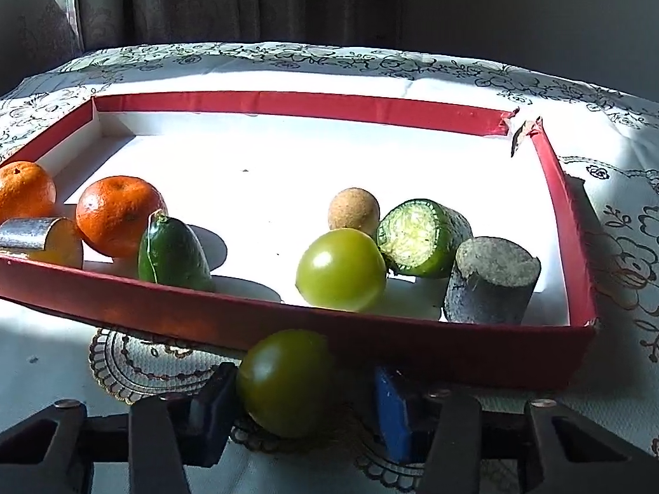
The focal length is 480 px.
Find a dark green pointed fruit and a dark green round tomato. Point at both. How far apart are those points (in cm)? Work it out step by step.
Dark green pointed fruit: pixel (173, 259), depth ≈ 18.0 cm
Dark green round tomato: pixel (285, 376), depth ≈ 12.2 cm
Difference in the image plane ≈ 5.5 cm
Depth difference = 18.0 − 12.2 = 5.8 cm
Total distance = √(difference in the image plane² + depth difference²) = √(5.5² + 5.8²) = 8.0 cm
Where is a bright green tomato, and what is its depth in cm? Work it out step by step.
Pixel: (342, 270)
Edges: (299, 264), (386, 273)
Size in the image = √((386 − 299)² + (273 − 264)²) = 87 px
True size ≈ 3.3 cm
Distance = focal length × true size / size in the image = 480 × 3.3 / 87 = 18.2 cm
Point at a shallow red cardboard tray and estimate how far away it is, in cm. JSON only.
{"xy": [539, 359], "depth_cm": 14.4}
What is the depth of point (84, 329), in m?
0.19
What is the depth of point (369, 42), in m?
1.17
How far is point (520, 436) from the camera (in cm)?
8.3
